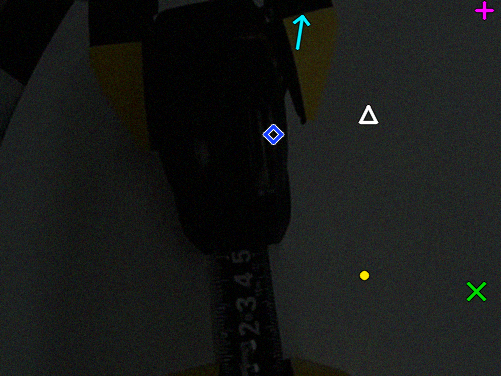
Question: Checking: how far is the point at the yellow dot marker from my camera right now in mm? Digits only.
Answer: 137

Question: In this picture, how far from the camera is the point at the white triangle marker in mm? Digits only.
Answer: 183

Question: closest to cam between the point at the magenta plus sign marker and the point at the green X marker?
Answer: point at the green X marker

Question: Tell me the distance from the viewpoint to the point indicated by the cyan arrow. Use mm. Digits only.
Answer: 109

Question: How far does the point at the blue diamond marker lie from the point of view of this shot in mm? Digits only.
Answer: 103

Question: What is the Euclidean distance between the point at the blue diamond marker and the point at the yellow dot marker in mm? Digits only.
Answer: 77

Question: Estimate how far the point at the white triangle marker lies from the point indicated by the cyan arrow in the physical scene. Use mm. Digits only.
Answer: 92

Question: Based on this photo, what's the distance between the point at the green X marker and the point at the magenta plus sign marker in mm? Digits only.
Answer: 308

